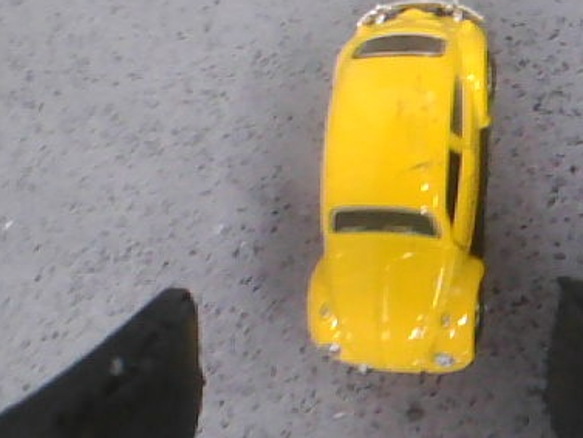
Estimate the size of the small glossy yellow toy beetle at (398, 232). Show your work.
True size ≈ 11.1 cm
Edge pixels: (390, 370), (414, 0)
Size in pixels = √((414 − 390)² + (370 − 0)²) = 371 px
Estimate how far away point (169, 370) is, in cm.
10.2
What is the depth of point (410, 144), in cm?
19.7
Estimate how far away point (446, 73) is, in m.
0.205
